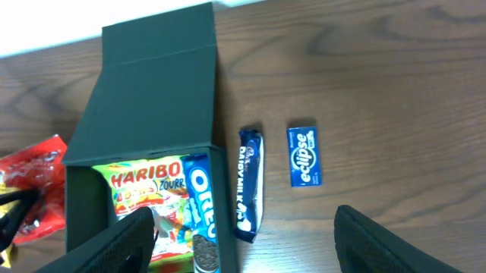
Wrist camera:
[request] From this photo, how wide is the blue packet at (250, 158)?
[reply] That'd be about 3.5 cm.
